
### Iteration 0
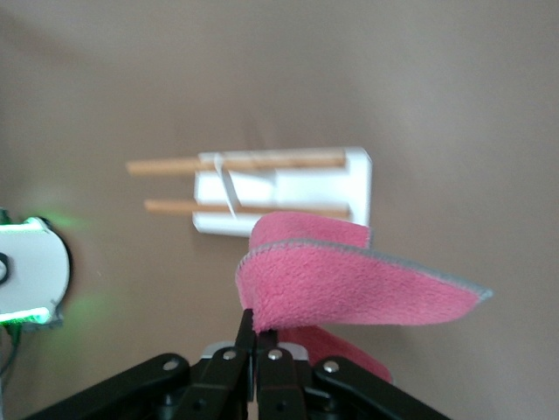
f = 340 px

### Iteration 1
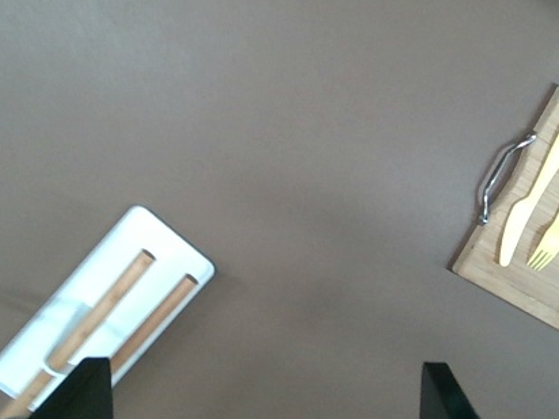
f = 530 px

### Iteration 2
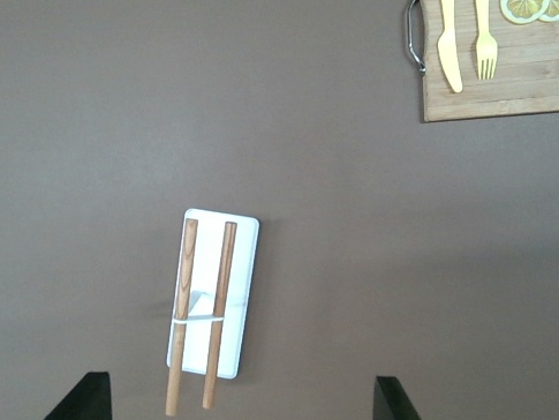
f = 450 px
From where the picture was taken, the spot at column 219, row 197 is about 633 millimeters away.
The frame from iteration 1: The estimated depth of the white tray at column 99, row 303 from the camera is 425 millimeters.
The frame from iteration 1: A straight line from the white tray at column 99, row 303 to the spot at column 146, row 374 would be 180 millimeters long.
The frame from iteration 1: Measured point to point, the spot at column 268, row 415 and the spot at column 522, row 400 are 308 millimeters apart.
